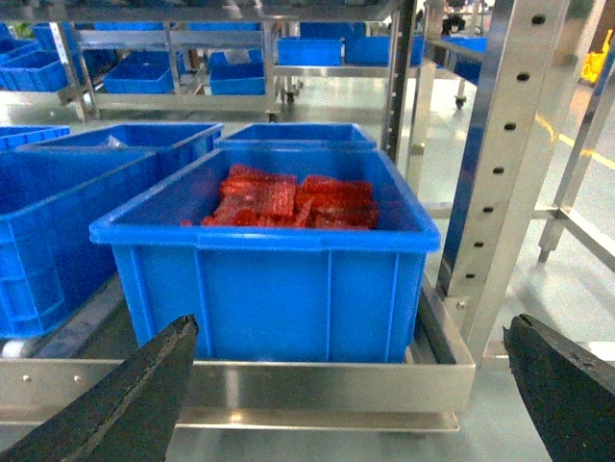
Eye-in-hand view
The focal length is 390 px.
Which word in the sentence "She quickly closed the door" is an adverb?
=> The adverb is "quickly".
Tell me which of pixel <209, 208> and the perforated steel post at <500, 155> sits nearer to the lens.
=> perforated steel post at <500, 155>
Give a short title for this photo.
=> Red items in a blue bin
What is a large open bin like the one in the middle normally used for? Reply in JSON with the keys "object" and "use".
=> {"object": "bin", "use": "holding and moving items"}
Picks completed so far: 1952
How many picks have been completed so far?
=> 1952 picks
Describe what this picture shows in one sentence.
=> A blue bin holding shiny red items sits on a metal frame, with more blue bins and metal posts around it and dark gripper fingers at the lower corners.
